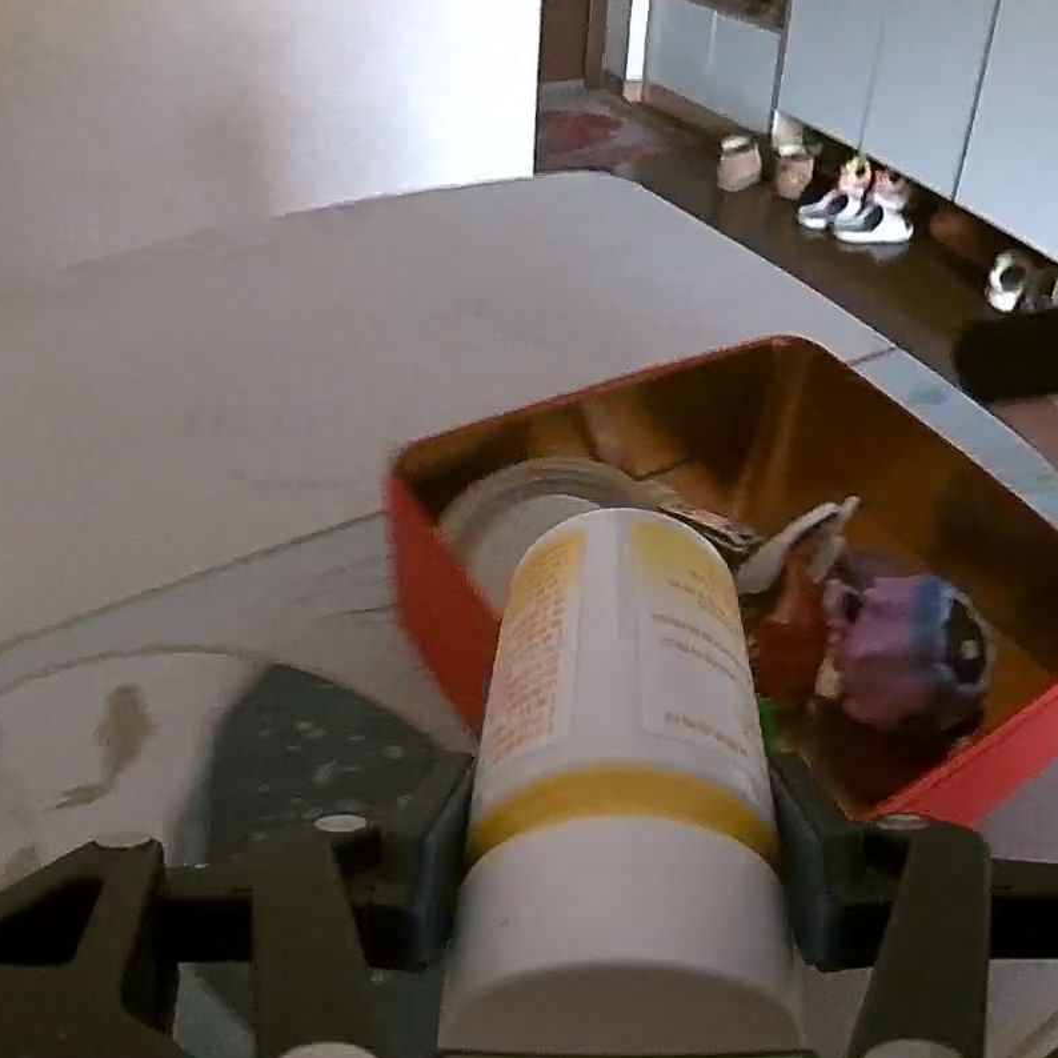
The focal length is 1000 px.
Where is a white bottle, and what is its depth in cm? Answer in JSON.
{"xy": [620, 920], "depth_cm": 9.6}
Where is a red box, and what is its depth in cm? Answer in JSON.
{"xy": [761, 433], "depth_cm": 41.3}
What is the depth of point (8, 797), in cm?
26.9
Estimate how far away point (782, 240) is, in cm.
234.5
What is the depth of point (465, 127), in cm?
128.9
